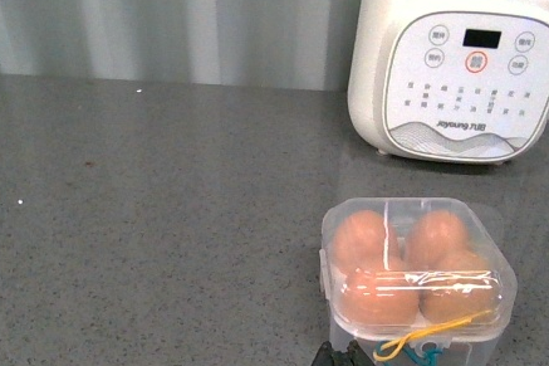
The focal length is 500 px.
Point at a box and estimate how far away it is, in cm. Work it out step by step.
Location: (415, 272)
Opposite edges: (322, 286), (515, 286)
Span in pixels = 515 - 322 = 193 px
Physical span ≈ 10.4 cm
Distance = focal length · physical span / span in pixels = 500 · 10.4 / 193 = 26.9 cm
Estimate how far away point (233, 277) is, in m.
0.356
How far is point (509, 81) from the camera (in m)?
0.453
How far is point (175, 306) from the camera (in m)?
0.328
